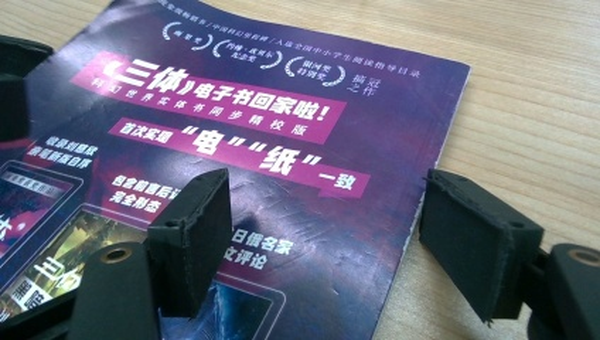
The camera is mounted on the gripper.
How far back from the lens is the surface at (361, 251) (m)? 0.096 m.
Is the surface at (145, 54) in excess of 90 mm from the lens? Yes.
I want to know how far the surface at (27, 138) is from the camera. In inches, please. 5.5 in.
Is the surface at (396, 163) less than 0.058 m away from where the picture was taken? No.
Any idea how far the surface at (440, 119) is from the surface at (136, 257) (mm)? 111 mm.
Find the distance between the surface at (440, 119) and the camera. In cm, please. 11.9 cm.
